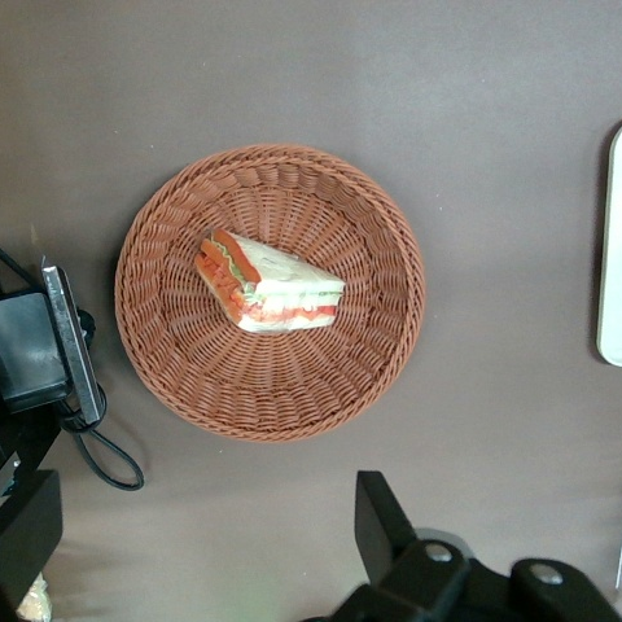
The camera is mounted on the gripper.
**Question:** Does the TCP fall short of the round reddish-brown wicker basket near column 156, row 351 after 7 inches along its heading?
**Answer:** Yep.

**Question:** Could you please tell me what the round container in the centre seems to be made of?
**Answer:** Woven wicker

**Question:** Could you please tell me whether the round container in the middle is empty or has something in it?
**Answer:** It has something in it

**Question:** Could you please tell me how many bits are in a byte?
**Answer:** Eight bits

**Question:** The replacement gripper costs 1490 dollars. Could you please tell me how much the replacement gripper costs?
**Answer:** 1490 dollars

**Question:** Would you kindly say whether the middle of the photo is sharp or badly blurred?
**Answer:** Fairly sharp

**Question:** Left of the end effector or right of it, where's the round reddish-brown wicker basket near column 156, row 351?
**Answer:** Left.

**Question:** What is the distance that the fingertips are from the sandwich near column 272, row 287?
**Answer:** About 9.7 inches.

